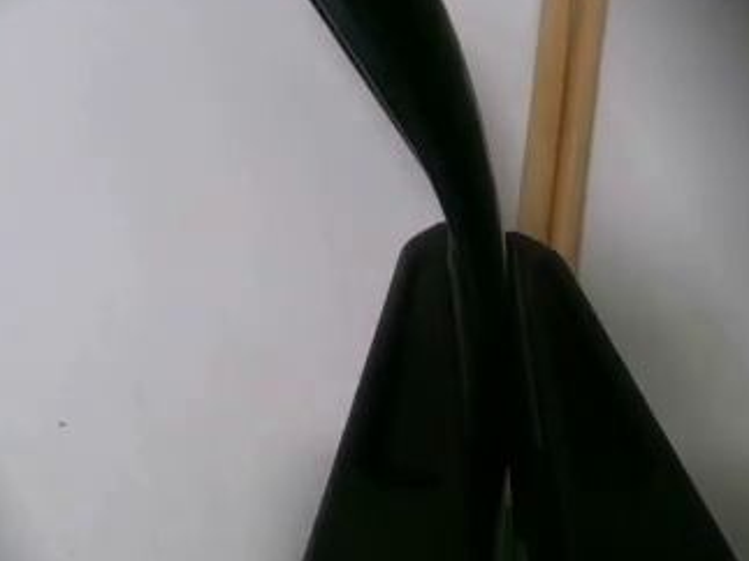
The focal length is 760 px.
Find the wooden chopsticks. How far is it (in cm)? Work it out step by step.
Position in the image: (578, 22)
Edge pixels: (537, 58), (599, 65)
Size in the image = √((599 − 537)² + (65 − 58)²) = 62 px
True size ≈ 1.5 cm
Depth = focal length × true size / size in the image = 760 × 1.5 / 62 = 18.4 cm
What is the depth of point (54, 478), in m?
0.164
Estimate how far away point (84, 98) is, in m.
0.170
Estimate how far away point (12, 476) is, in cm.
16.4
